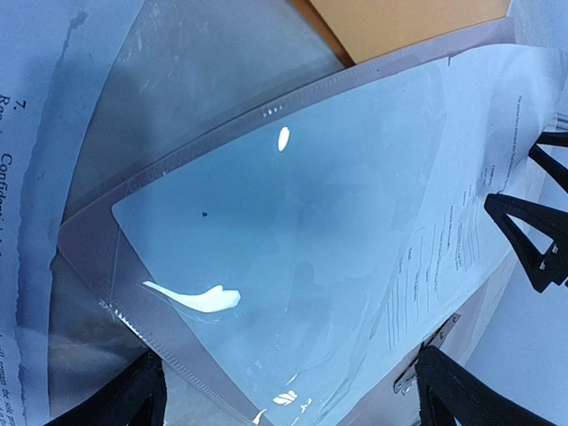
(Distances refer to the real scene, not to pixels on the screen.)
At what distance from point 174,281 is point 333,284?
7.2cm

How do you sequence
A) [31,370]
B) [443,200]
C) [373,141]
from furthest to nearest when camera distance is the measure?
[443,200], [373,141], [31,370]

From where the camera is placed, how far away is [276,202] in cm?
10.2

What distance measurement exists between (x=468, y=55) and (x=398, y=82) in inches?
3.07

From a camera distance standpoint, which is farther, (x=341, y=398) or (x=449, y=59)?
(x=341, y=398)

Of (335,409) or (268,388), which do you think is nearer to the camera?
(268,388)

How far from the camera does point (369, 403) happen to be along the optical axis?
22.8 cm

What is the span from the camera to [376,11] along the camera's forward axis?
0.330 feet

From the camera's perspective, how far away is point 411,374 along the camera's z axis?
0.845 feet

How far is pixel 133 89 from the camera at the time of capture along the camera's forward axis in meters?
0.066

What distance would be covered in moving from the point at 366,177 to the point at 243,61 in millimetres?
68

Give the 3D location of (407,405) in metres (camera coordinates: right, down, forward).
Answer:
(0.156, 0.242, 0.325)

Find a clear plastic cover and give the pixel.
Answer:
(267, 221)

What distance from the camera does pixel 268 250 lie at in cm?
10.6

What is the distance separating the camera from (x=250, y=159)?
0.091 meters

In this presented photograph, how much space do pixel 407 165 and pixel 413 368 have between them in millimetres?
217

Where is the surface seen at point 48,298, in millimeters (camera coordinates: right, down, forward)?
(-64, 23, 66)

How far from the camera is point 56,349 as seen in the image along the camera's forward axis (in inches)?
2.77
